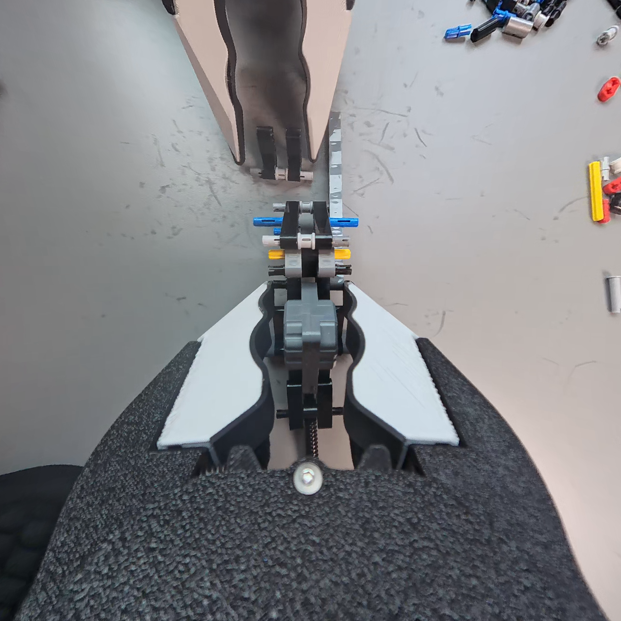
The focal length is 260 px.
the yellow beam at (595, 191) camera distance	173 millimetres
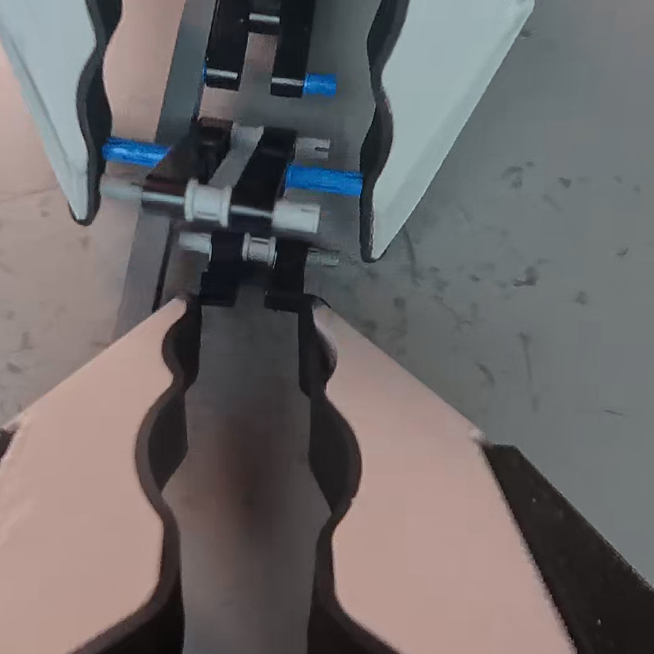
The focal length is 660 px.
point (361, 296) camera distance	174 millimetres
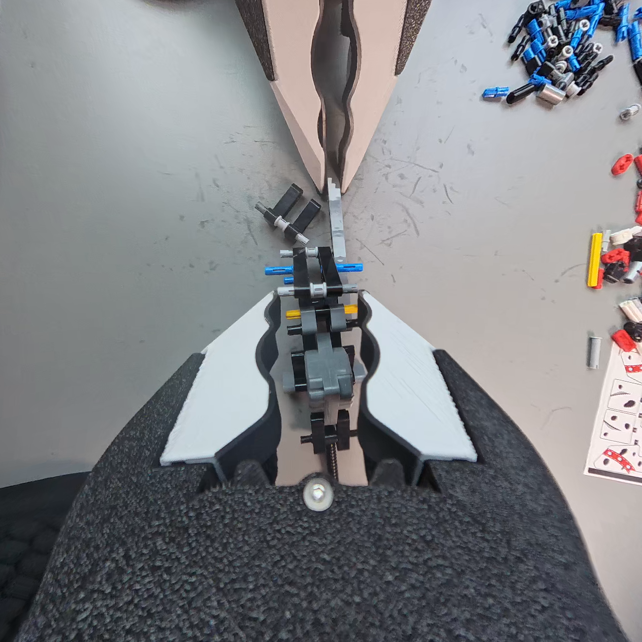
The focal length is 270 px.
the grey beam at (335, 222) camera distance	180 millimetres
